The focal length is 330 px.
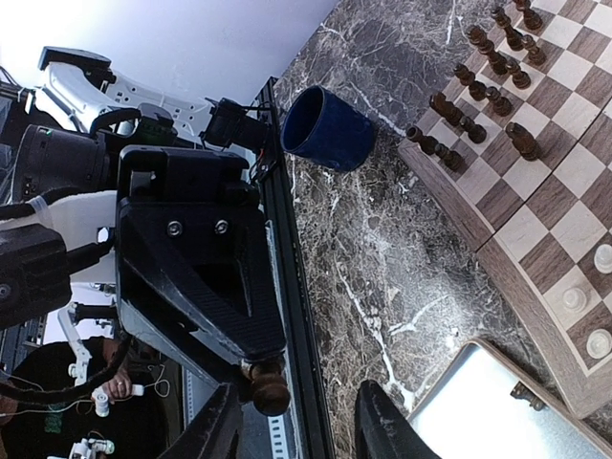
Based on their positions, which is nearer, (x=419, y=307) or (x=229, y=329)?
(x=229, y=329)

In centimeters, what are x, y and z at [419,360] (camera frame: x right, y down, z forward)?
(10.8, 11.5, 26.1)

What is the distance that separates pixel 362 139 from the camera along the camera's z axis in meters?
0.374

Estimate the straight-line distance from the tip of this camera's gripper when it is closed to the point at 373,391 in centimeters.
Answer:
2.4

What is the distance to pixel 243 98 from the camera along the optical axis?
2.608 feet

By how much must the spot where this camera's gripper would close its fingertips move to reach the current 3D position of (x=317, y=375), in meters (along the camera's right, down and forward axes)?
(0.024, 0.120, 0.269)

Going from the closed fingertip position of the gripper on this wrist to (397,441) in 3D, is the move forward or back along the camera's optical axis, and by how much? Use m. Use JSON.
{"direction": "back", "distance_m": 0.033}

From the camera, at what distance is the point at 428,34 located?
1.114 feet

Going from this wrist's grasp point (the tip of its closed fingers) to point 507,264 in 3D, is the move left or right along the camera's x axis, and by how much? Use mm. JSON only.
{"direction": "right", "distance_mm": 146}

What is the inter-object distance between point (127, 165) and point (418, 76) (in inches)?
13.50

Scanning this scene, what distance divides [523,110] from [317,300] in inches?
12.07

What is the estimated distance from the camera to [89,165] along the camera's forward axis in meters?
0.174

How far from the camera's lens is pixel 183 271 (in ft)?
0.368

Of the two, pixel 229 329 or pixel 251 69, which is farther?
pixel 251 69

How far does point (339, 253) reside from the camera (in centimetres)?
38.9

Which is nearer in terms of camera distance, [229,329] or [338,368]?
[229,329]

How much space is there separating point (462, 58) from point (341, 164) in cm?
19.2

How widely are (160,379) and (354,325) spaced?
88.5 centimetres

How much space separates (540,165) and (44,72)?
0.518 meters

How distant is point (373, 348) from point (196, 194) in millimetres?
242

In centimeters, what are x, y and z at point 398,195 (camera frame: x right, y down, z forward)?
(10.7, -3.7, 33.5)

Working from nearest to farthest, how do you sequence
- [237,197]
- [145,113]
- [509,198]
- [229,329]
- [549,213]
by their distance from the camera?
[229,329], [237,197], [549,213], [509,198], [145,113]

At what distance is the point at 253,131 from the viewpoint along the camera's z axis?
0.611m

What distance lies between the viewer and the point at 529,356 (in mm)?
183

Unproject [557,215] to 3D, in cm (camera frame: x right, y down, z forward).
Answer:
(17.3, -1.0, 17.1)

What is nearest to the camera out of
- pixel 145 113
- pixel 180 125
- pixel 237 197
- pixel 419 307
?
pixel 237 197

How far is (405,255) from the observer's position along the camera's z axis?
307 mm
